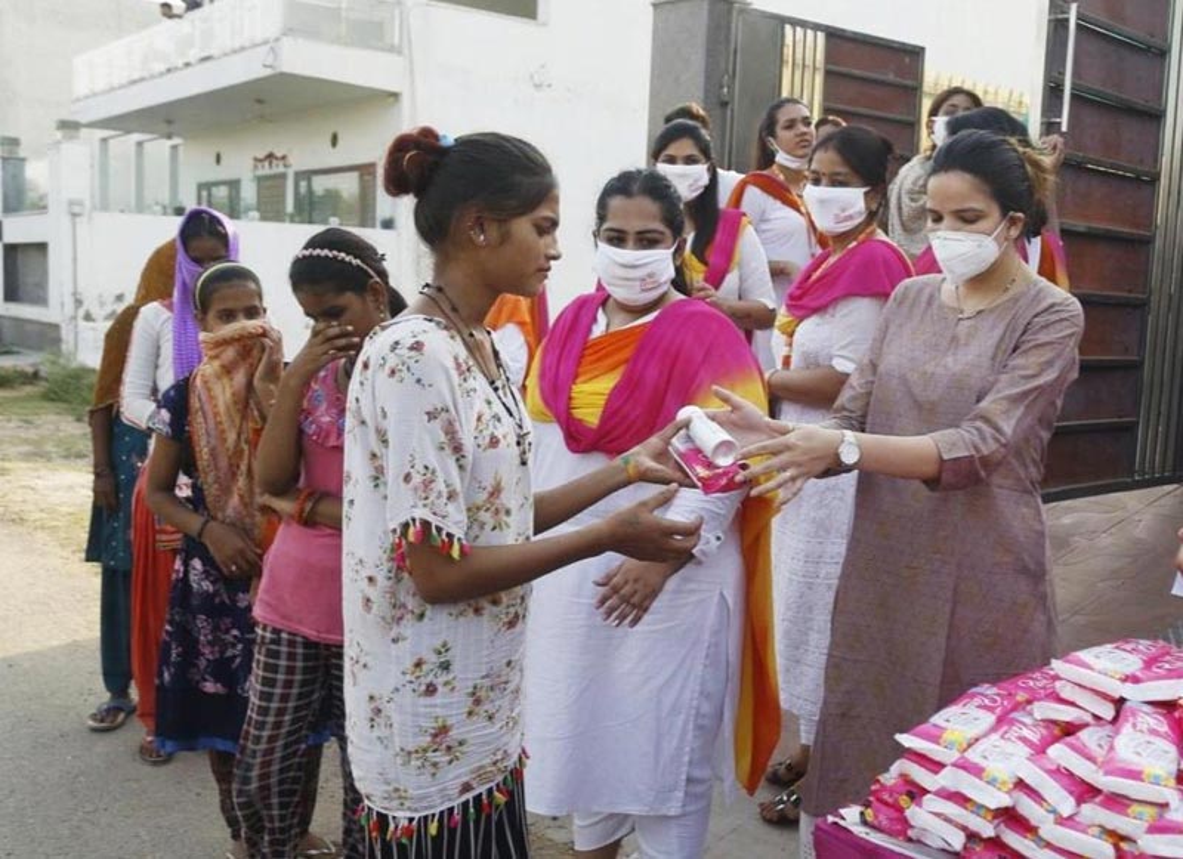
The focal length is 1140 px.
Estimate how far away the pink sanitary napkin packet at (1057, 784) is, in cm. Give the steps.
Edge pixels: (1028, 759), (1080, 805)
Actual span ~ 10.1 cm
Span in pixels = sqrt((1080 - 1028)**2 + (805 - 759)**2) = 69 px
Depth = focal length * actual span / span in pixels = 1140 * 10.1 / 69 = 166.9 cm
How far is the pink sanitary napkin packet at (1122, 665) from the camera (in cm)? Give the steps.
Edge pixels: (1054, 660), (1171, 659)
Actual span ~ 19.0 cm
Span in pixels = sqrt((1171 - 1054)**2 + (660 - 659)**2) = 117 px
Depth = focal length * actual span / span in pixels = 1140 * 19.0 / 117 = 185.1 cm
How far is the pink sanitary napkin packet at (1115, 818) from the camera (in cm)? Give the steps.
Edge pixels: (1077, 814), (1164, 808)
Actual span ~ 12.2 cm
Span in pixels = sqrt((1164 - 1077)**2 + (814 - 808)**2) = 87 px
Depth = focal length * actual span / span in pixels = 1140 * 12.2 / 87 = 159.9 cm
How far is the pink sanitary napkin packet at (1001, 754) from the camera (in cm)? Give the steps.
Edge pixels: (1030, 714), (968, 797)
Actual span ~ 15.6 cm
Span in pixels = sqrt((1030 - 968)**2 + (797 - 714)**2) = 104 px
Depth = focal length * actual span / span in pixels = 1140 * 15.6 / 104 = 171.0 cm
